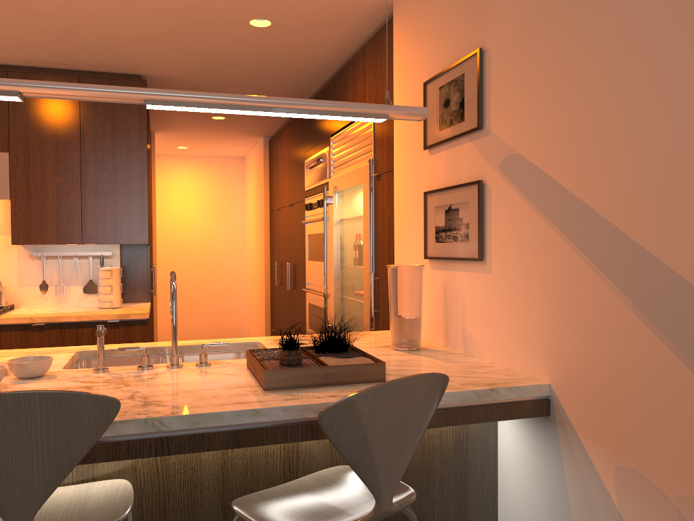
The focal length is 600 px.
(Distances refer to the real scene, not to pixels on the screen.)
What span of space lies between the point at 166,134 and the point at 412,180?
14.8ft

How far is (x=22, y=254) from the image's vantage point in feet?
14.3

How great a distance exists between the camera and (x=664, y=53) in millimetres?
1425

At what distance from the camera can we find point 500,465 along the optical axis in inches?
84.3

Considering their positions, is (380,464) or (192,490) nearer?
(380,464)

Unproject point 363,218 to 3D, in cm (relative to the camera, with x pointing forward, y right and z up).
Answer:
(359, 10, 25)

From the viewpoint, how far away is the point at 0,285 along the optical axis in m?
4.33

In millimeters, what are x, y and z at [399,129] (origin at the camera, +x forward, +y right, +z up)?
(3000, 262, 655)

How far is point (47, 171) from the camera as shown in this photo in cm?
413

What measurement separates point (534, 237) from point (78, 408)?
54.9 inches

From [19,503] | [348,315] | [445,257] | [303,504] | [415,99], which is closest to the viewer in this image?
[19,503]

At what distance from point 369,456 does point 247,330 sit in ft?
23.4

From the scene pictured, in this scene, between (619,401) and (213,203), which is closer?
(619,401)

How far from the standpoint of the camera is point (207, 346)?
218 centimetres

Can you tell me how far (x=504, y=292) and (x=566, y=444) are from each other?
548 millimetres

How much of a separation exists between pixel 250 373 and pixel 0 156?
3035mm

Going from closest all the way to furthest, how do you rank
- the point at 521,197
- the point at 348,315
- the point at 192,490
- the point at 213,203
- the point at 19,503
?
the point at 19,503 → the point at 192,490 → the point at 521,197 → the point at 348,315 → the point at 213,203

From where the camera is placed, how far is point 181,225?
319 inches

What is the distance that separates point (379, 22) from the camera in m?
3.35

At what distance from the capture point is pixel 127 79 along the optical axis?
427cm

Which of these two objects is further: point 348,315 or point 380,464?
point 348,315

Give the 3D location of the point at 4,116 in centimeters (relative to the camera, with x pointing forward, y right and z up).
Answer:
(405, -231, 97)

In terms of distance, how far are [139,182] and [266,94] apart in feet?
4.26
